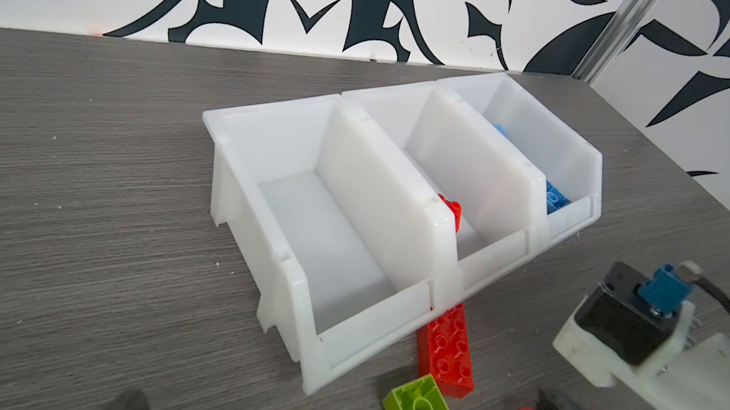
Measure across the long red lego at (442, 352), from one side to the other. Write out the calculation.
Actual span ~ 3.8 cm
Opposite edges: (417, 356), (468, 350)
Apparent span = sqrt((468 - 417)**2 + (356 - 350)**2) = 51 px
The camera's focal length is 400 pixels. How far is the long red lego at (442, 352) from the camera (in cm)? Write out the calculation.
Depth = focal length * actual span / apparent span = 400 * 3.8 / 51 = 29.8 cm
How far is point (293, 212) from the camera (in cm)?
34.8
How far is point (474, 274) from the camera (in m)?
0.30
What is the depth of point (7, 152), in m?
0.31
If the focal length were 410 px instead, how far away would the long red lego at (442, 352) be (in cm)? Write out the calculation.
Depth = focal length * actual span / apparent span = 410 * 3.8 / 51 = 30.5 cm
